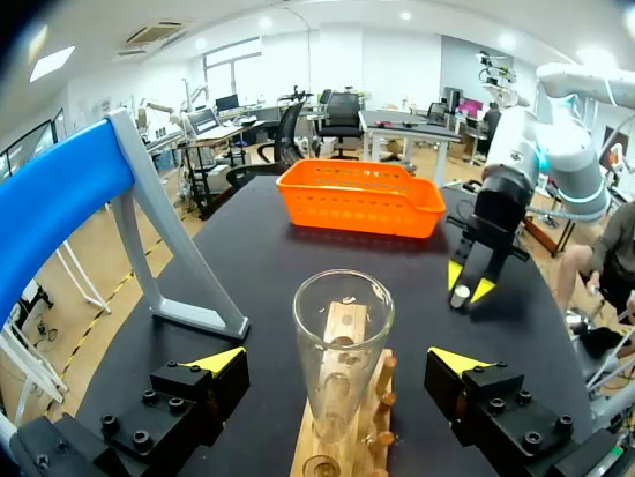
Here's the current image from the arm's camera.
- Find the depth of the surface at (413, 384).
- Somewhere near 20.6 centimeters.
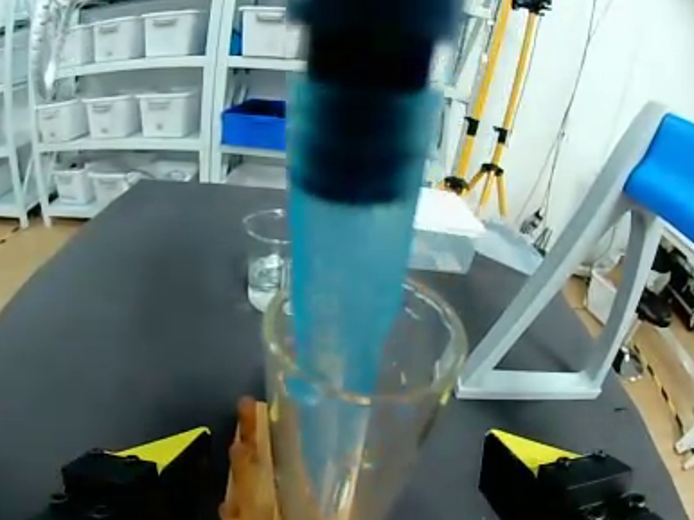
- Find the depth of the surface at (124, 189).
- Somewhere near 173.8 centimeters.
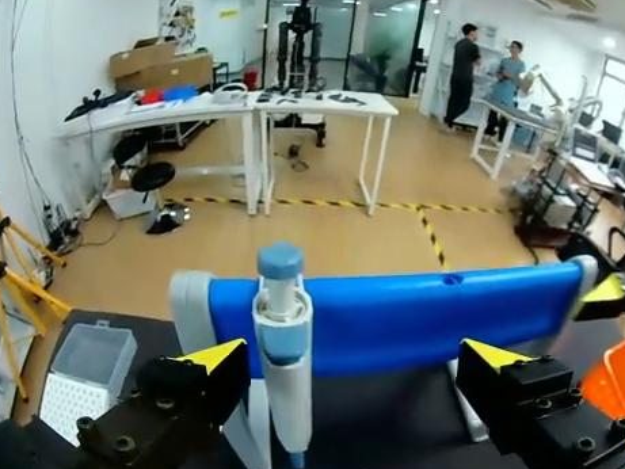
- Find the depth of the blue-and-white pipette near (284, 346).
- Somewhere near 11.0 centimeters.
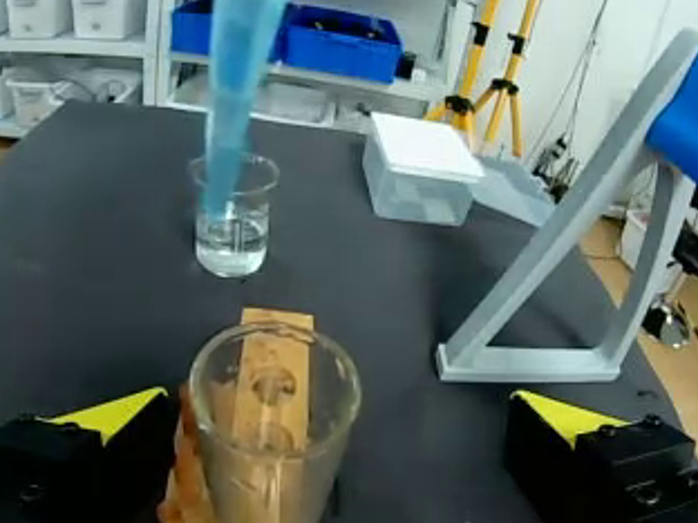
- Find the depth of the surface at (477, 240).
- Somewhere near 48.1 centimeters.
